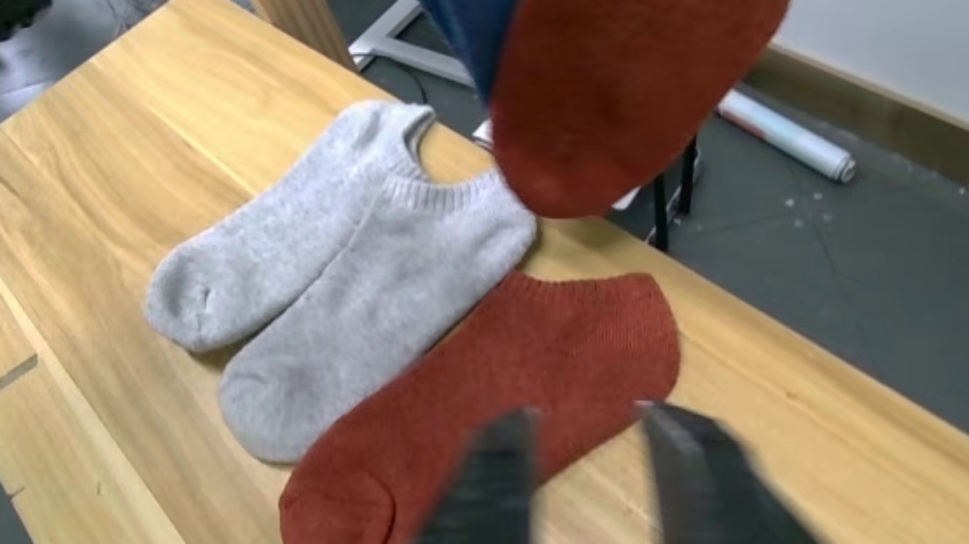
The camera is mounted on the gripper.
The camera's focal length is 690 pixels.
the light grey sock near x=224, y=282 maximum length (inches) ... 7.5
the white tube near x=835, y=163 ↔ the light grey sock near x=224, y=282 distance (inches) ... 39.0
which nearer the rust red sock near x=574, y=348 vs the white tube near x=835, y=163 ... rust red sock
